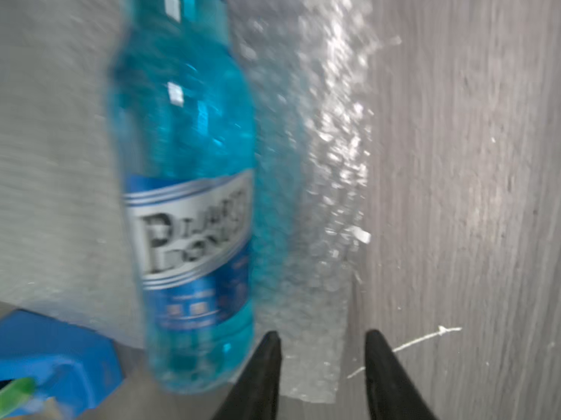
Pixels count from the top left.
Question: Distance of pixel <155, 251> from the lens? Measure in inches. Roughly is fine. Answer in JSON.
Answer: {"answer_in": 4}

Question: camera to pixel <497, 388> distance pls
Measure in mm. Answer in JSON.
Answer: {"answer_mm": 127}

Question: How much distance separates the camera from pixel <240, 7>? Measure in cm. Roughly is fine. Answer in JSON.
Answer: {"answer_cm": 12}

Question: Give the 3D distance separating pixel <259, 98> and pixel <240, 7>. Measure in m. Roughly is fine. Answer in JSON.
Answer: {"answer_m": 0.04}

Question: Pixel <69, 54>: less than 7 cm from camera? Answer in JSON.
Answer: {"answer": false}

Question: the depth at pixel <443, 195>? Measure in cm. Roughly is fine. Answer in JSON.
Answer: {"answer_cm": 11}

